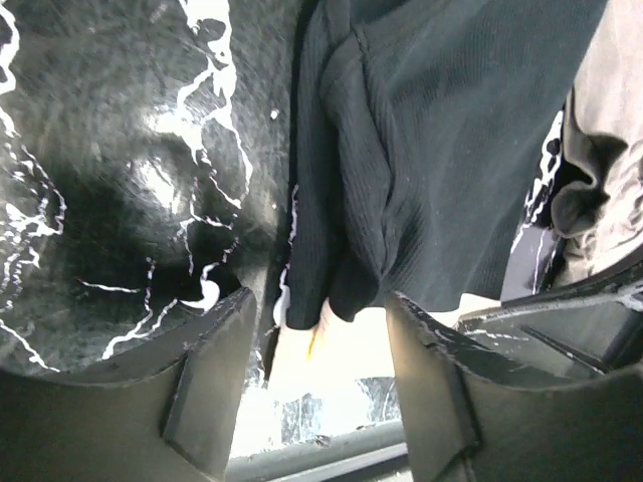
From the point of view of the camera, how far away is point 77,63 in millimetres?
101

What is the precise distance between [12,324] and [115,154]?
58 millimetres

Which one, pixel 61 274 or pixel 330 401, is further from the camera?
pixel 330 401

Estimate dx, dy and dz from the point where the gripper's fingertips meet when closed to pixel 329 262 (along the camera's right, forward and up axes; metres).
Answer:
(0.004, 0.011, 0.012)

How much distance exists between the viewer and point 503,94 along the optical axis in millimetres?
180

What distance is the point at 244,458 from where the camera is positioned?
0.179 metres

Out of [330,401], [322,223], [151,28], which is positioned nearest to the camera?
[151,28]

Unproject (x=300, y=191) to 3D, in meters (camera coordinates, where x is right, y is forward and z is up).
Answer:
(-0.008, 0.149, 0.020)

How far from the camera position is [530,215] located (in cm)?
24.5

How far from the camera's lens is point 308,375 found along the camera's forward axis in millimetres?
171

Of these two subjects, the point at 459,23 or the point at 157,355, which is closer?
the point at 157,355

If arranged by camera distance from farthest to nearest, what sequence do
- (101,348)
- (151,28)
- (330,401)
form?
(330,401)
(101,348)
(151,28)

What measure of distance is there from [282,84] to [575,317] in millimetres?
177

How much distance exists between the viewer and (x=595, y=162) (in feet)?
0.778

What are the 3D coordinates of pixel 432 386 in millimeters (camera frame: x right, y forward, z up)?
(25, 88, -32)

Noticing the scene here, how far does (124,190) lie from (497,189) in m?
0.175

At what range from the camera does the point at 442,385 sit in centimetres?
8.1

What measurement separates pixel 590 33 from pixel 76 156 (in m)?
0.235

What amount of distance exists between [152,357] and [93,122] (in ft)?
0.230

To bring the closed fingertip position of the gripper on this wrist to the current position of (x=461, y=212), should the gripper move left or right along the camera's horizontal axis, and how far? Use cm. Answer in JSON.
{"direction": "right", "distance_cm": 7.1}

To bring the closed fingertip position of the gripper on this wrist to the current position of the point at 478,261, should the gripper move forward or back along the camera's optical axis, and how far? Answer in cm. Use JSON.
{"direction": "forward", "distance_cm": 6.4}

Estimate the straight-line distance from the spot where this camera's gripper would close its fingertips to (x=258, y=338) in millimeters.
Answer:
34

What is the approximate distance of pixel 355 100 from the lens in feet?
0.449

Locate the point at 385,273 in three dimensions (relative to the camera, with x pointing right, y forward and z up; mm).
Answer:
(25, 159, -12)

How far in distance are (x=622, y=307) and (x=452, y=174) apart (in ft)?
0.332

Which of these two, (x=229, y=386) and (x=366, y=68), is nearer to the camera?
(x=229, y=386)

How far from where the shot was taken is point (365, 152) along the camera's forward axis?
0.142 metres
